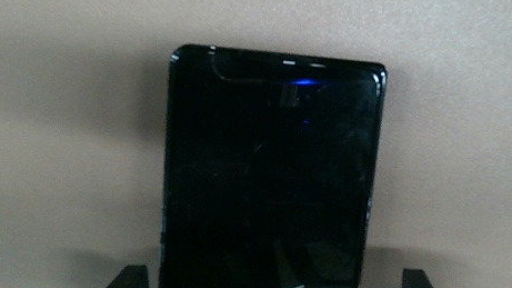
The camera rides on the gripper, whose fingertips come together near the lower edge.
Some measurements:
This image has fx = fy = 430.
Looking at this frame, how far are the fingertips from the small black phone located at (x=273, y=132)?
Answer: Approx. 0.064 metres.
